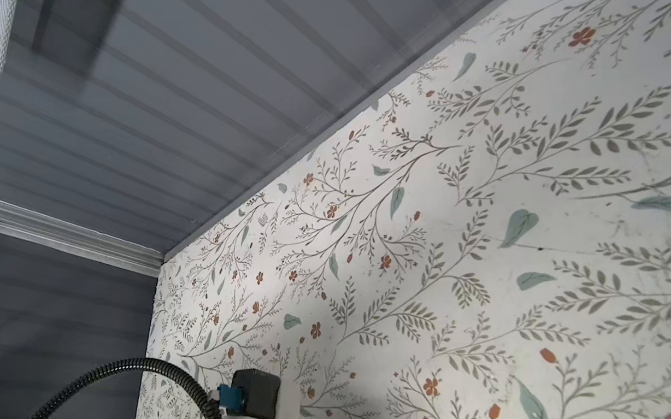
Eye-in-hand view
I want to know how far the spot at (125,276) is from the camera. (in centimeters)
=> 79.8
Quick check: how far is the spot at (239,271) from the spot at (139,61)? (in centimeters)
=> 29.7
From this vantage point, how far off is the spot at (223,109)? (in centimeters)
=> 50.6
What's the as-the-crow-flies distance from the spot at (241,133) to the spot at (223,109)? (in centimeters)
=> 5.1
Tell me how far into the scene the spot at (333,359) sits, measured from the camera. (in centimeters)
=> 37.0
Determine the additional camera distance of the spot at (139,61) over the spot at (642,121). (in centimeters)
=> 16.1
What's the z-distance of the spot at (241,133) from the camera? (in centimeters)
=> 54.9
